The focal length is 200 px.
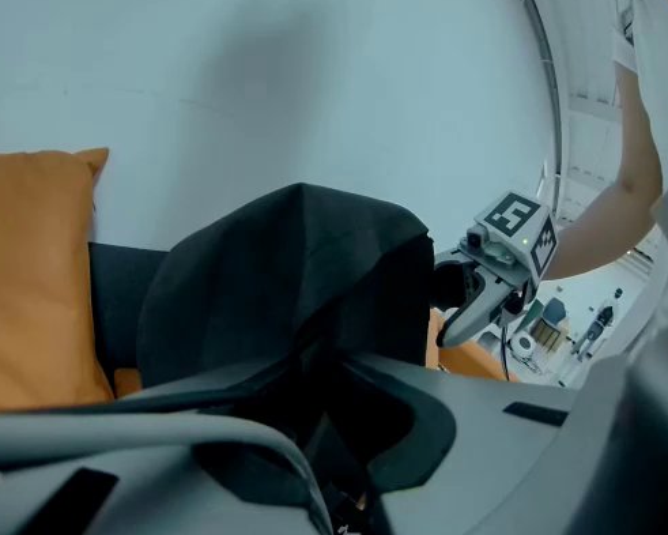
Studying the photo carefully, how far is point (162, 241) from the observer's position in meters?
0.330

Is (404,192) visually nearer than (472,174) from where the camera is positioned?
Yes

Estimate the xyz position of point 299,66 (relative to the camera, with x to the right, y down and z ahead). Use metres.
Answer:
(-0.058, -0.404, 0.299)

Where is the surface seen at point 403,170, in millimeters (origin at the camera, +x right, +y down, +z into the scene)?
(215, -287, 572)

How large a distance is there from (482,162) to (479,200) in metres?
0.214

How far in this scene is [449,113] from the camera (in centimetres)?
57.0

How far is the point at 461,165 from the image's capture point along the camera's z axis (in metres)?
0.734

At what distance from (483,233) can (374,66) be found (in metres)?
0.482

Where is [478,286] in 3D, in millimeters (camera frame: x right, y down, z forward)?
(163, 24, 212)

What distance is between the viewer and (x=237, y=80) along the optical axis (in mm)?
261

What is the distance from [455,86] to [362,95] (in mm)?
456

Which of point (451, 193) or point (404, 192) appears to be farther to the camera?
point (451, 193)

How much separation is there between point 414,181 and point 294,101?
1.460ft

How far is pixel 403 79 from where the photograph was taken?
0.425m

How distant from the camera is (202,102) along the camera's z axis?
0.822ft

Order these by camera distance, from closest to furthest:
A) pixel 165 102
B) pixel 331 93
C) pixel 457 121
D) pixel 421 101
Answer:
pixel 165 102
pixel 331 93
pixel 421 101
pixel 457 121

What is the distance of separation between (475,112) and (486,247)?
33.92 inches

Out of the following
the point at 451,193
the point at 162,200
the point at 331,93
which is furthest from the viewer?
the point at 451,193

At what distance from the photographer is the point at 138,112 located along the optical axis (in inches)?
7.74

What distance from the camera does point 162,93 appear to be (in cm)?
20.4

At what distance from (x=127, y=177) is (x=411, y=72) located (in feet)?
2.429

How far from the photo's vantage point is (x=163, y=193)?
0.958ft

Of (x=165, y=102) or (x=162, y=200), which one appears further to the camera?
(x=162, y=200)
